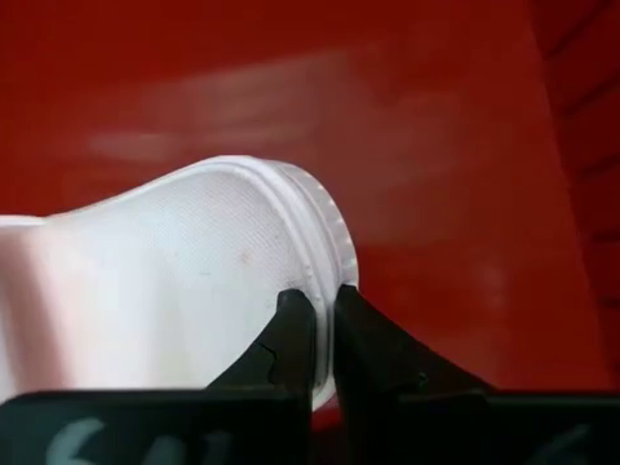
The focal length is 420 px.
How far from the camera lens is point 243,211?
0.388 feet

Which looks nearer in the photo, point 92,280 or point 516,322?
point 92,280

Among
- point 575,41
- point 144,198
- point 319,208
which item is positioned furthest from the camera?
point 575,41

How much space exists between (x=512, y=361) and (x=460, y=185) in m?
0.092

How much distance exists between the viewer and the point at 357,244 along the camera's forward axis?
0.226 m

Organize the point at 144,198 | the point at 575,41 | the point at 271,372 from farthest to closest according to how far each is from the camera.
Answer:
the point at 575,41 > the point at 144,198 > the point at 271,372

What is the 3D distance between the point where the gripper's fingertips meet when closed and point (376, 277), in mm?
118

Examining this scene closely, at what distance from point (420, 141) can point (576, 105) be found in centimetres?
7.2

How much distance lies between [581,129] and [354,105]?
11.0cm

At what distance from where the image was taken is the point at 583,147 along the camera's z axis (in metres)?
0.206

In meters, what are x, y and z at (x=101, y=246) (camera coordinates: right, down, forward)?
(-0.079, 0.005, 0.153)

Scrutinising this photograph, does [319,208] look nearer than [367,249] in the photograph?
Yes

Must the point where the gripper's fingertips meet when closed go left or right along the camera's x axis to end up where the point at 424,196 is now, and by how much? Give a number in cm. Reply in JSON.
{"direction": "right", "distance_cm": 5.6}

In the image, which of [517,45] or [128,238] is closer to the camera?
[128,238]

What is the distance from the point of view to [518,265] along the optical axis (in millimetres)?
216

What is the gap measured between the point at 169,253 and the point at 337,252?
0.204 ft

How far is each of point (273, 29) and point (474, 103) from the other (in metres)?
0.118

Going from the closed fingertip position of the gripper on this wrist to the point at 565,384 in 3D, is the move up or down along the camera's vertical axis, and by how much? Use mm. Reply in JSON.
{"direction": "down", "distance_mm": 55}

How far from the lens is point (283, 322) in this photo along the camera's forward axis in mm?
83

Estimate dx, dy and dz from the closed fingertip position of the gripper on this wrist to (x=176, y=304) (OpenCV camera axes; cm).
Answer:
(-5.0, 0.4, 3.0)

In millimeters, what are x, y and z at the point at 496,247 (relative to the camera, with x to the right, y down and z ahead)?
(95, 8, 217)

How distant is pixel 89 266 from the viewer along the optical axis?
0.157 m

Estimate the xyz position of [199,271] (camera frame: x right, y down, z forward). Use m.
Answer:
(-0.036, 0.013, 0.132)

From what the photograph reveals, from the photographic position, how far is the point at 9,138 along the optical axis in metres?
0.247

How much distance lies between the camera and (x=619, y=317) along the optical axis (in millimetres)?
201

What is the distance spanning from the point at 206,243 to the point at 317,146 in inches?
4.72

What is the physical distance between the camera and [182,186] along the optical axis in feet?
0.420
